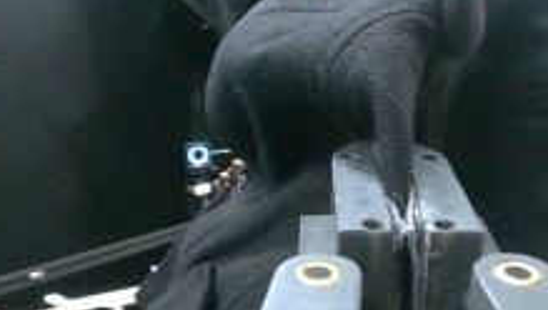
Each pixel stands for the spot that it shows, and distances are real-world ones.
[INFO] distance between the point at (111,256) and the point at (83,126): 0.4 m.
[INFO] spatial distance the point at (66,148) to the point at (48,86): 0.2 m.
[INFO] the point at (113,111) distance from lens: 1.6 m.
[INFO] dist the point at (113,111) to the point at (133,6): 0.4 m.
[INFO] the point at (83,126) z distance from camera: 1.5 m.
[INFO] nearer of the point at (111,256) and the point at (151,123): The point at (111,256).
